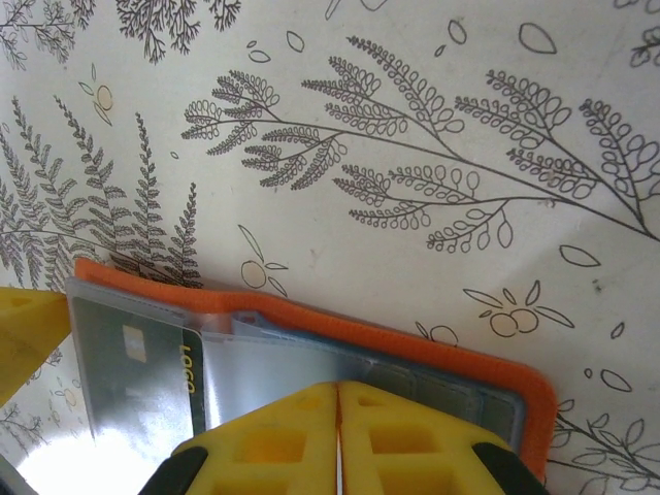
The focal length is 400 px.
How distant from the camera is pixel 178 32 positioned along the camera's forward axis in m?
0.102

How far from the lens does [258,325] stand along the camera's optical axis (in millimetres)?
102

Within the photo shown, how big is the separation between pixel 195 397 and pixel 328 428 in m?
0.061

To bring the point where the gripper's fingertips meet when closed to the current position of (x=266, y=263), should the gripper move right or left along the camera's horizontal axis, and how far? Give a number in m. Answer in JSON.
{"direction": "left", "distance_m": 0.019}

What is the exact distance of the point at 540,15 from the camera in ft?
0.210

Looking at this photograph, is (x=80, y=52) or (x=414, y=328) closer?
(x=414, y=328)

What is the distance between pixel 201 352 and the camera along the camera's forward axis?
108mm

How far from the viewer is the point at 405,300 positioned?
88 mm

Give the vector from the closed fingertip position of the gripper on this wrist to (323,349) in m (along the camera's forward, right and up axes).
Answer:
(0.001, -0.003, 0.012)

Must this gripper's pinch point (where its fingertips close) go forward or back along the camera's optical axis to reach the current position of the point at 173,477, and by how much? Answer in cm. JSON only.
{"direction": "back", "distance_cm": 3.7}

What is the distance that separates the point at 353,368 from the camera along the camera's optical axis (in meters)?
0.092

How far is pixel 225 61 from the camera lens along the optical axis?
97mm

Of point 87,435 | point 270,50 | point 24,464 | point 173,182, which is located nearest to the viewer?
point 270,50

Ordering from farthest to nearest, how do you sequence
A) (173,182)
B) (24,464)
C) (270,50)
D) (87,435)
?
1. (24,464)
2. (87,435)
3. (173,182)
4. (270,50)

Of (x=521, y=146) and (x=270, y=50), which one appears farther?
(x=270, y=50)

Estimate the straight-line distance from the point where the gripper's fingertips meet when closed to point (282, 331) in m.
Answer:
0.021

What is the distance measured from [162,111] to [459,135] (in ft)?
0.270

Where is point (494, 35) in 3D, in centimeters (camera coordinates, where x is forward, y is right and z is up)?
(6.8, 2.8, 3.6)

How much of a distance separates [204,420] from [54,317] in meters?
0.069

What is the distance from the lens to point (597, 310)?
70 mm

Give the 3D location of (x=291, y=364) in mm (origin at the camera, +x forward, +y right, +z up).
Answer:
(99, -10, -29)

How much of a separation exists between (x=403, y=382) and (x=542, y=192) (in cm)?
4.8

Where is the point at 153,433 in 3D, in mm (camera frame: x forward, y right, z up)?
(132, -60, -62)

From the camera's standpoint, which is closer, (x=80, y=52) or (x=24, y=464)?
(x=80, y=52)

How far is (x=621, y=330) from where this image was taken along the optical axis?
6.9 cm

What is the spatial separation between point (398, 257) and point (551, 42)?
4.7 centimetres

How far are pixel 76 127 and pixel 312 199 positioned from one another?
0.096 meters
